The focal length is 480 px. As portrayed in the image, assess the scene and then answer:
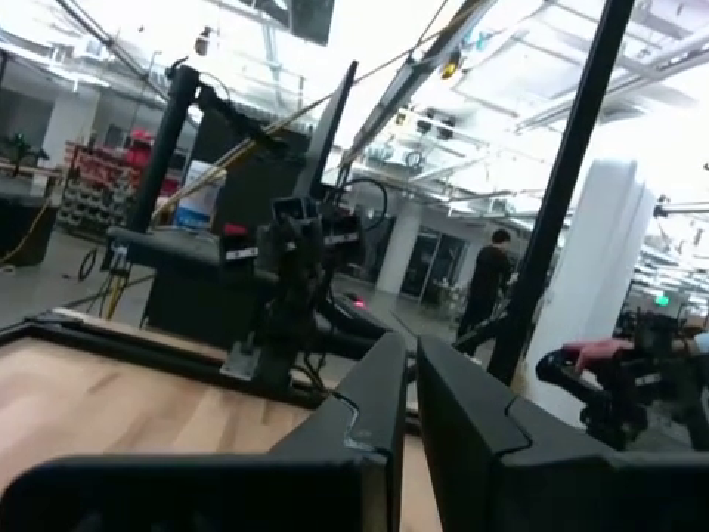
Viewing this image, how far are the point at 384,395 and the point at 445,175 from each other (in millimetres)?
4843

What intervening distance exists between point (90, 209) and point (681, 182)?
5.127 m

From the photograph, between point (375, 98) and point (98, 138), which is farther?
point (98, 138)

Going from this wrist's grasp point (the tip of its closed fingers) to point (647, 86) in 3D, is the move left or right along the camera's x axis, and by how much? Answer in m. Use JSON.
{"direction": "right", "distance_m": 2.105}

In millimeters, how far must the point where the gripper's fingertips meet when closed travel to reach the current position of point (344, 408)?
42

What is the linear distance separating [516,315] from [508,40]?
11.468ft

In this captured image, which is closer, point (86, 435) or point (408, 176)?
point (86, 435)

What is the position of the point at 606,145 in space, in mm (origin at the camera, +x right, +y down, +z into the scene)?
(2005, -958, 3741)

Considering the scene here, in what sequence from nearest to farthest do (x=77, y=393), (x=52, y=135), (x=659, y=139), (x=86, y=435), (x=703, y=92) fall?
1. (x=86, y=435)
2. (x=77, y=393)
3. (x=703, y=92)
4. (x=659, y=139)
5. (x=52, y=135)

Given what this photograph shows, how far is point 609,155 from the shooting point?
3413 millimetres

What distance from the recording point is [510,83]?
4.215 meters

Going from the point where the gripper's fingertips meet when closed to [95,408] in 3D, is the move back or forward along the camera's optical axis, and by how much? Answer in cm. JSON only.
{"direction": "forward", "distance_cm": 35.6}

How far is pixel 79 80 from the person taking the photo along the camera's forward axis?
4.440 m

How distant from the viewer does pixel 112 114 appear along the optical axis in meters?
4.549

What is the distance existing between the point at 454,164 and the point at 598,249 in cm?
176.5

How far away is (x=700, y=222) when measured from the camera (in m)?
4.320

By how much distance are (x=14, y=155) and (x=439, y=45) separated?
3221 mm

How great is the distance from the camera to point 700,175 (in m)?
3.973

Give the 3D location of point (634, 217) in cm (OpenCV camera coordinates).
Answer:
(204.6, -35.1, 342.5)

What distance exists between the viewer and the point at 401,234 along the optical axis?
4.774 m

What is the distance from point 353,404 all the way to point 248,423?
496 millimetres

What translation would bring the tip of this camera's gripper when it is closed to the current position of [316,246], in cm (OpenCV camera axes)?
(-6.0, -4.5, 48.8)

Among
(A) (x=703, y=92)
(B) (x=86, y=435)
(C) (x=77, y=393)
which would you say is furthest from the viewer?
(A) (x=703, y=92)

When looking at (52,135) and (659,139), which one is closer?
(659,139)

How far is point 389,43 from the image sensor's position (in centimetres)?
391.3

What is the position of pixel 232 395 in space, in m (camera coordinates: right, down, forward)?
(-0.147, 0.156, 0.580)

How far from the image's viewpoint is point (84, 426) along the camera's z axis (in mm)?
431
